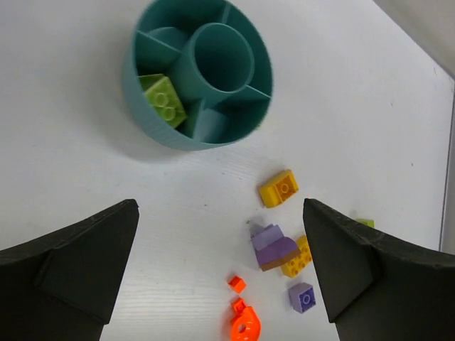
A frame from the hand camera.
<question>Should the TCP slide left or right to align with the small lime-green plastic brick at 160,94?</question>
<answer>Left.</answer>
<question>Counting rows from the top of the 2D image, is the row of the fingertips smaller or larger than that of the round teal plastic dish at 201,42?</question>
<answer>Larger.</answer>
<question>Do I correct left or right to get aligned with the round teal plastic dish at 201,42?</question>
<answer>Left.</answer>
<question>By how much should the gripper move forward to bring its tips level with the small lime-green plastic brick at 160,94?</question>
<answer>About 5.5in.</answer>
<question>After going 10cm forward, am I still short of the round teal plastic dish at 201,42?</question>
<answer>Yep.</answer>
